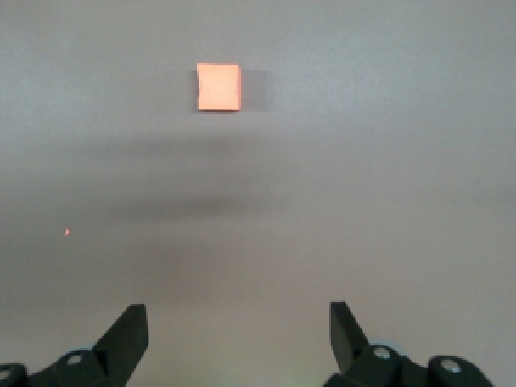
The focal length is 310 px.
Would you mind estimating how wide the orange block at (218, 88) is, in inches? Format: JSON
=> {"result_in": 2.5}
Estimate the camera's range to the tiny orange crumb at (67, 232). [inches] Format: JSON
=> {"result_in": 22.3}
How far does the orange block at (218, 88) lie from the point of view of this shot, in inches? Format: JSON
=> {"result_in": 17.8}
